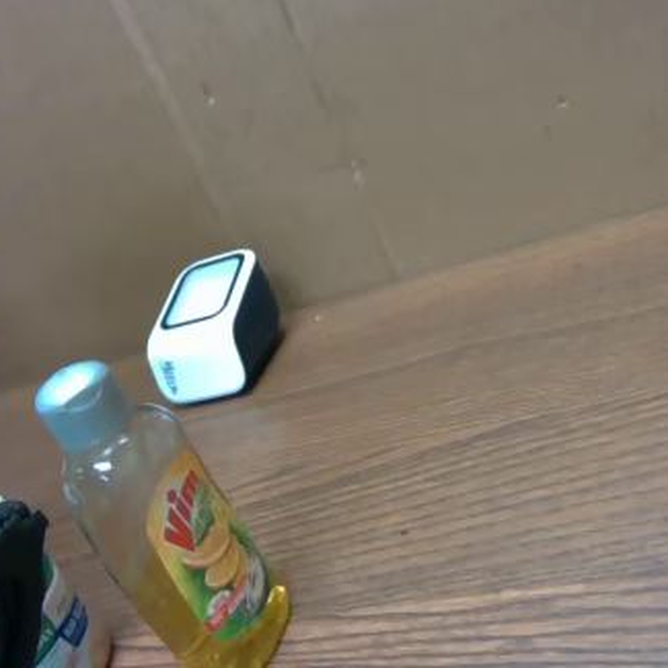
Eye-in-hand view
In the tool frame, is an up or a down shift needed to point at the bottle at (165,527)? It's down.
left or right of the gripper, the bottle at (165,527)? I'd say left.
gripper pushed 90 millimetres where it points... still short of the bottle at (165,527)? yep
